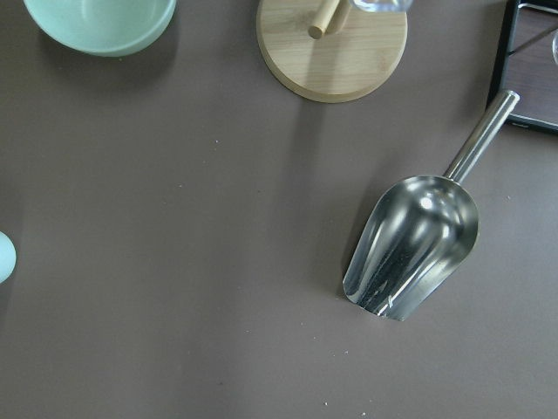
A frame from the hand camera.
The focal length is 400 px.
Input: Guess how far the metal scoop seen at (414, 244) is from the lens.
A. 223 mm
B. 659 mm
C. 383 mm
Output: C. 383 mm
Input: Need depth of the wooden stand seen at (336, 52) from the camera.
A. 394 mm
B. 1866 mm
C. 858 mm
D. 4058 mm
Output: A. 394 mm
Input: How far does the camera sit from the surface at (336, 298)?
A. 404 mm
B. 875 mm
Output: A. 404 mm
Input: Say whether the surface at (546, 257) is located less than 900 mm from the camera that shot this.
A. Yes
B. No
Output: A. Yes
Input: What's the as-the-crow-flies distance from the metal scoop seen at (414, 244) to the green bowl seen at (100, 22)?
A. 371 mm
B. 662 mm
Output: A. 371 mm
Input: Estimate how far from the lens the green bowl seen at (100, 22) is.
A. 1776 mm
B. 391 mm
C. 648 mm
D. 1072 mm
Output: B. 391 mm
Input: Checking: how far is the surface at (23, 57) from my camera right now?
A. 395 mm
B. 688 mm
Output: A. 395 mm
